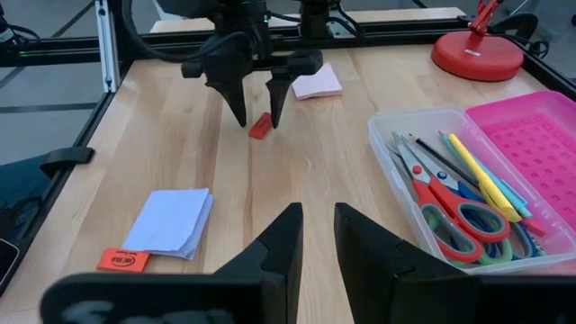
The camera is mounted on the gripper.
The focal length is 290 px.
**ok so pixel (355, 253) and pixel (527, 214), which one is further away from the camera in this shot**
Pixel (527, 214).

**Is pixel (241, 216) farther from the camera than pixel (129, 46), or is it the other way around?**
Pixel (129, 46).

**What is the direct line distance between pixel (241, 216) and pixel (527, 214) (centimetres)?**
29.1 cm.

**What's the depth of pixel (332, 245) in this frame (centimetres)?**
29.4 cm.

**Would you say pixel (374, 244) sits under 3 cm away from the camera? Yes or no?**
No.

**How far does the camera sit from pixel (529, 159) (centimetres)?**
35.8 cm.

